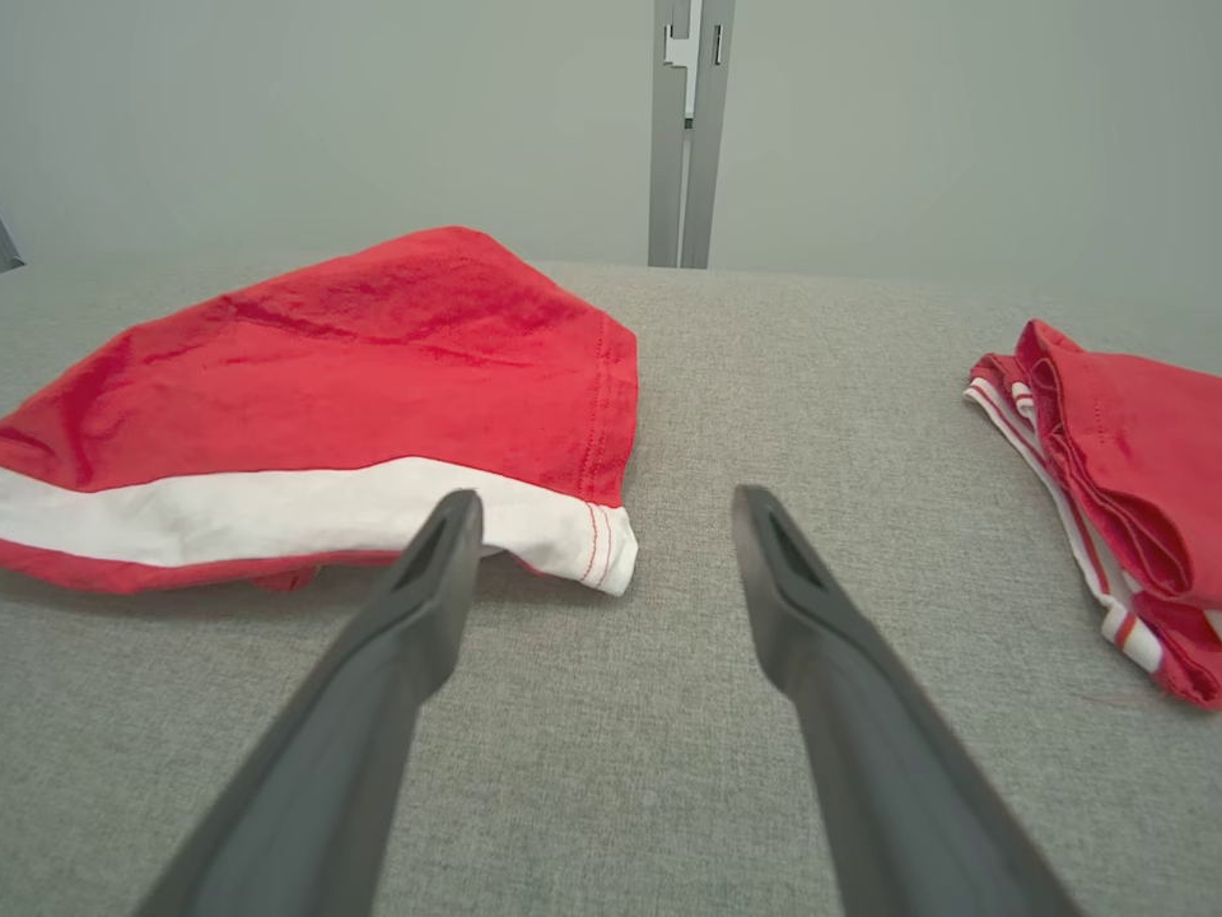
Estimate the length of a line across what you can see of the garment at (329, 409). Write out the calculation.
Physical span ≈ 24.9 cm
Opposite edges: (18, 408), (635, 411)
Span in the image = √((635 - 18)² + (411 - 408)²) = 617 px
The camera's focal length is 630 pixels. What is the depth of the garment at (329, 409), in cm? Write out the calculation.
Depth = focal length × physical span / span in the image = 630 × 24.9 / 617 = 25.4 cm
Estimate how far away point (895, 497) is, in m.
0.259
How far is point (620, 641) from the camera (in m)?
0.214
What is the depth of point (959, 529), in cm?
24.6
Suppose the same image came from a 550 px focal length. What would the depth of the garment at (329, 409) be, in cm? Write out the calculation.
Depth = focal length × physical span / span in the image = 550 × 24.9 / 617 = 22.2 cm
